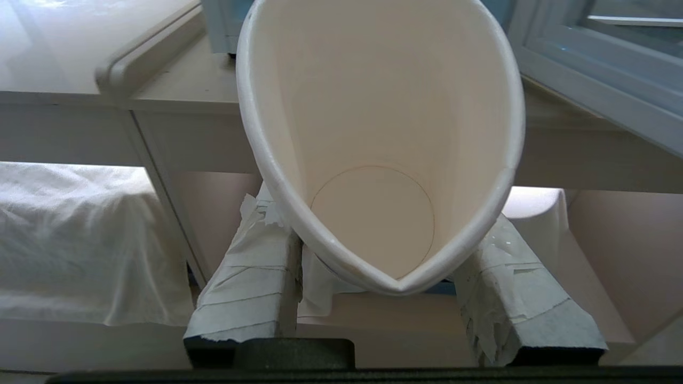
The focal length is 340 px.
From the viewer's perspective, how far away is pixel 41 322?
75.6 cm

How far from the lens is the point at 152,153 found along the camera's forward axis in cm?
42.6

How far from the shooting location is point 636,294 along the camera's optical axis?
0.684m

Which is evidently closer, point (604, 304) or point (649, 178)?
point (649, 178)

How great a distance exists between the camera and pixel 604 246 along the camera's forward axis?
2.542 feet

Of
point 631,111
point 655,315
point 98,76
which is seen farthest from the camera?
point 655,315

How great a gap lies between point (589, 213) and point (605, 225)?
61 mm

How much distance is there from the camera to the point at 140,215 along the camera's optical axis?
66.0 cm

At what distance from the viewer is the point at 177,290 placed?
707 mm

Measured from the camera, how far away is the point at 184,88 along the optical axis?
38.6 cm

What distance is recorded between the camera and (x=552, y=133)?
36.6 centimetres

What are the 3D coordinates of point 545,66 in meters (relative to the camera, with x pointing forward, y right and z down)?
(0.342, 0.201, -0.127)

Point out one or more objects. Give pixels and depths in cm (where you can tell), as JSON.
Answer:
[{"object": "beige tabletop", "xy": [176, 85], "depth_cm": 39.0}, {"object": "small white paper cup", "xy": [374, 159]}]

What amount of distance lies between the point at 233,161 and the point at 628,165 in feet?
1.510

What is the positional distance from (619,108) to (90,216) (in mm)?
830

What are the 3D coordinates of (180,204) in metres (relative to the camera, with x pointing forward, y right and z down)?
(0.490, -0.231, 0.014)

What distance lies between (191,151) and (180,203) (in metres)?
0.110

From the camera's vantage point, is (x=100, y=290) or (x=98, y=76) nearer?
(x=98, y=76)
